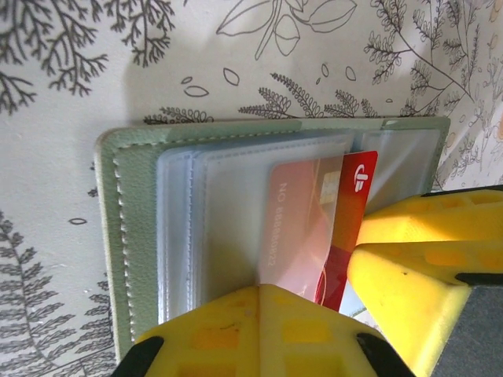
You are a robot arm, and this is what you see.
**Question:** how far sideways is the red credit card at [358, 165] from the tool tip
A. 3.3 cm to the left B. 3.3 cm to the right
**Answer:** B

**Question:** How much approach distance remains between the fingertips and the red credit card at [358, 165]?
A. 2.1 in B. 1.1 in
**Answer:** B

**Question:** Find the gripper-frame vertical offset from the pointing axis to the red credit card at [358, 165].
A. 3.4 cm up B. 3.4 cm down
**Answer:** A

